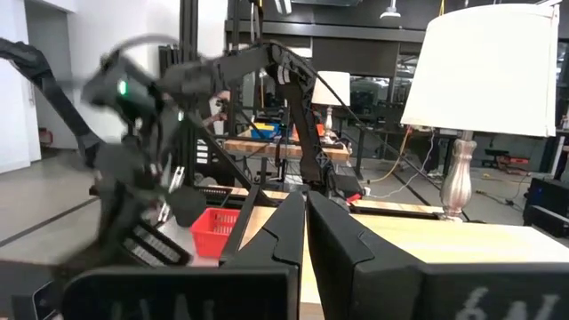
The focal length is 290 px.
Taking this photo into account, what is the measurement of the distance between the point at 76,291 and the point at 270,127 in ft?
7.341

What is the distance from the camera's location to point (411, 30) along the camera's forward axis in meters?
3.587

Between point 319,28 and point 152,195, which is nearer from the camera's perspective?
point 152,195

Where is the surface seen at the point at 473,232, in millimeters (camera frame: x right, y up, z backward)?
(242, -91, -380)

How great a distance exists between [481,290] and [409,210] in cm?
85.9

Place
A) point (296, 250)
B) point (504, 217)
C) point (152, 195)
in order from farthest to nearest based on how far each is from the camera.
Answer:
point (504, 217), point (152, 195), point (296, 250)

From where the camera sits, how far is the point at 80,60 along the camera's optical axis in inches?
139.81

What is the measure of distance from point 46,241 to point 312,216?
9.434 feet

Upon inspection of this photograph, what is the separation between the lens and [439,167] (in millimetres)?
3627

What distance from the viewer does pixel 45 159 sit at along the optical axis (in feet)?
13.996

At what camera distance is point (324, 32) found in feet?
11.262

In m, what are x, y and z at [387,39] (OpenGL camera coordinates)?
(1.195, 1.471, -3.520)

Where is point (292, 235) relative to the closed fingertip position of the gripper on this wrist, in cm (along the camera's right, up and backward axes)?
(-0.9, 0.1, 3.6)

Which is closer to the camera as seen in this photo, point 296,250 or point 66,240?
point 296,250

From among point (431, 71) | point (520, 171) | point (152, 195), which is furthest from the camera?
point (520, 171)

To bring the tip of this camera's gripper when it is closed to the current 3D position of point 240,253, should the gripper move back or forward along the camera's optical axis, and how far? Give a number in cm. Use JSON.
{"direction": "back", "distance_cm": 4.4}

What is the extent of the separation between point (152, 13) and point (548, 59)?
4.056 meters

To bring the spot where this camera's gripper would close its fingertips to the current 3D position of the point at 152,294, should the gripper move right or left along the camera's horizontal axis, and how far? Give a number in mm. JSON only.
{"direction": "left", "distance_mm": 28}

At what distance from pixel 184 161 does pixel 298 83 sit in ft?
1.211

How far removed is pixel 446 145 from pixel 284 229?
4004mm

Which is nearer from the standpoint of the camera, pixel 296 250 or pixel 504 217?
pixel 296 250

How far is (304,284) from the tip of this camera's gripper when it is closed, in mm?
171

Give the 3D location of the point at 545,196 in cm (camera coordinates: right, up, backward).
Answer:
(246.6, -32.1, -279.1)

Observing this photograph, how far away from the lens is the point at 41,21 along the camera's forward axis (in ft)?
11.490

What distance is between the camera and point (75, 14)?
3510 mm

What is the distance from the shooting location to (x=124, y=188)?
359 mm

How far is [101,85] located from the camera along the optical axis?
335 millimetres
